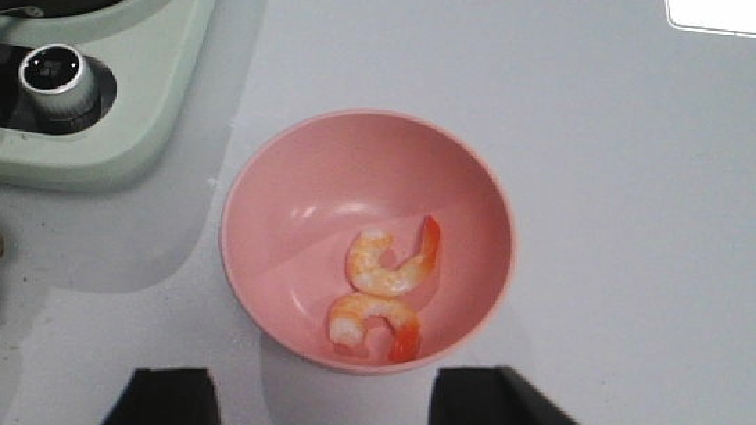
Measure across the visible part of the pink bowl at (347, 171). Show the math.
Physical size ~ 13.4 cm
Edge pixels: (221, 241), (512, 241)
Apparent size = 512 - 221 = 291 px
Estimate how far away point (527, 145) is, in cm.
40.1
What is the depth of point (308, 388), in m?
0.34
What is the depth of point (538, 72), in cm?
42.6
